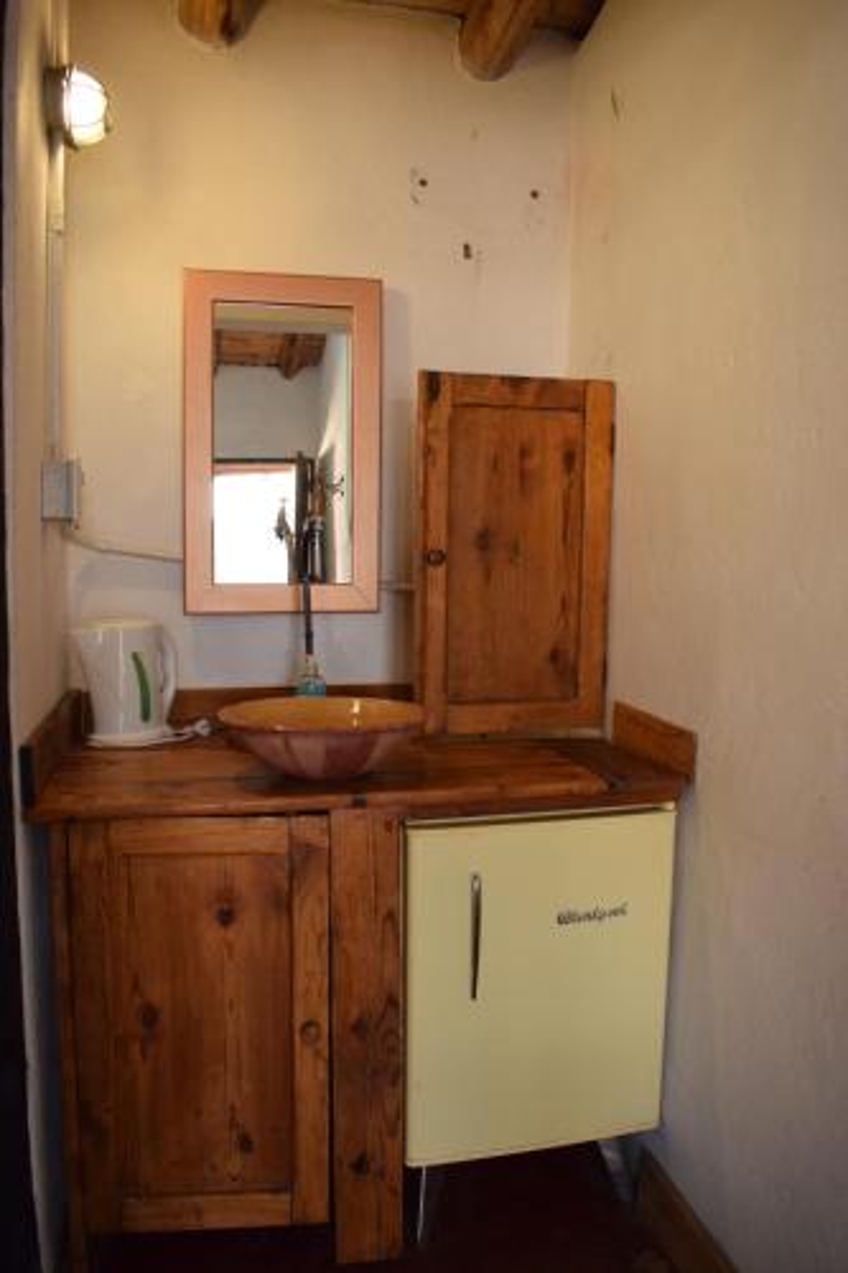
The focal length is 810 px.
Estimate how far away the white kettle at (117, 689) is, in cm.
149.9
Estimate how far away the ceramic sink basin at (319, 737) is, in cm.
125.2
